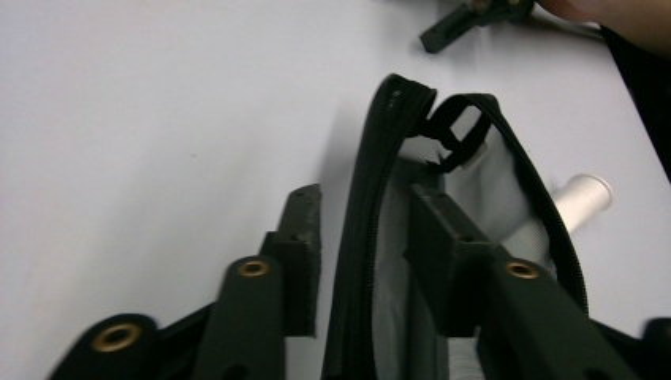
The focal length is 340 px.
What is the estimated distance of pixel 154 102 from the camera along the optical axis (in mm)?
215

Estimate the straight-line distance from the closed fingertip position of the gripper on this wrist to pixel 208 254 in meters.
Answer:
0.099

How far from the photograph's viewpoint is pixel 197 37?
249 millimetres

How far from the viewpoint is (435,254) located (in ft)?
0.284

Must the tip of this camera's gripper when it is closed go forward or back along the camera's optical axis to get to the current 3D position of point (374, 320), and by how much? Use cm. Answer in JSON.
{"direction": "forward", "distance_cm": 5.7}

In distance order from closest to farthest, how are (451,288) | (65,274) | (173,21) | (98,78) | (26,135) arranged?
(451,288) → (65,274) → (26,135) → (98,78) → (173,21)

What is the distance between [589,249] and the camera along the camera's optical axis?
212mm

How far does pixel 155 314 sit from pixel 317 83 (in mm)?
175

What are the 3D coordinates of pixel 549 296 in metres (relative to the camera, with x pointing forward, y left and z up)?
(0.064, -0.040, -0.020)

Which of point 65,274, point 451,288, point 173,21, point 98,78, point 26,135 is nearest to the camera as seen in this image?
point 451,288

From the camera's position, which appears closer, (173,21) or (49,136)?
(49,136)

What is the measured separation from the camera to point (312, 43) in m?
0.267

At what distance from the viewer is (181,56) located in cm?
23.8

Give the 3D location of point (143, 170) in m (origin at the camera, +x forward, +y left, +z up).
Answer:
(0.191, 0.107, 0.011)

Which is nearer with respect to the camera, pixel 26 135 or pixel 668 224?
pixel 26 135

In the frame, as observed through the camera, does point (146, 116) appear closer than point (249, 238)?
No

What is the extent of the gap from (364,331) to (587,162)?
0.236 metres

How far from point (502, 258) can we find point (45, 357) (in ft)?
0.590

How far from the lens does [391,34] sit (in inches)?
11.45

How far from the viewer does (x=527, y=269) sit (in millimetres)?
72

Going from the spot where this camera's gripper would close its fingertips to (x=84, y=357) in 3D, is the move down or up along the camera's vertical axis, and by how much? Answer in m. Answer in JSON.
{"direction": "down", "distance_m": 0.018}

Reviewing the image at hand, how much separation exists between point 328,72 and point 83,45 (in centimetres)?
16.6

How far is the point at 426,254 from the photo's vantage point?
93mm

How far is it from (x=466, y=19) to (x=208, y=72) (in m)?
0.196

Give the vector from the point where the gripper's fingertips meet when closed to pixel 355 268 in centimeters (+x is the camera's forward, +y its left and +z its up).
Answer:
(0.1, 0.3, -1.9)

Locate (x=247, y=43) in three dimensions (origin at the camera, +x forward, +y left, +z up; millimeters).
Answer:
(255, 66, 109)

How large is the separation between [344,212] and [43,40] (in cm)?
22.9
